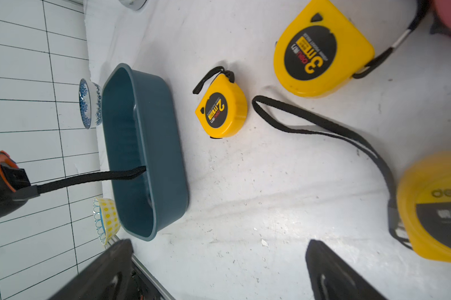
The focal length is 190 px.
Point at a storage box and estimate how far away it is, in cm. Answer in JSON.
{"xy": [161, 138], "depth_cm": 26.2}
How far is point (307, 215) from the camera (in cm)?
17.1
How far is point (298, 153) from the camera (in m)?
0.172
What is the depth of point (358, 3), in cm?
13.3
